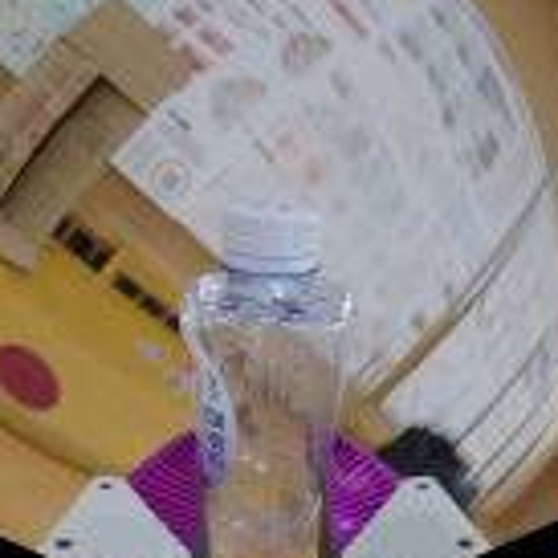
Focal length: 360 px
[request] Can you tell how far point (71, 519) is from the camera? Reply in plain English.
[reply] Point (71, 519) appears at a camera distance of 6.6 centimeters.
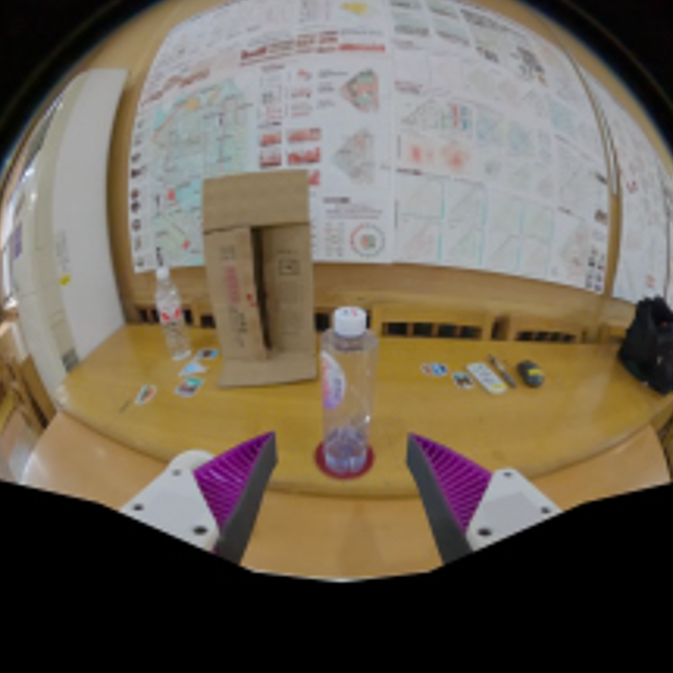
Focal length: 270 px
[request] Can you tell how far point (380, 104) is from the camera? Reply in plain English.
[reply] Point (380, 104) appears at a camera distance of 48.2 centimeters.
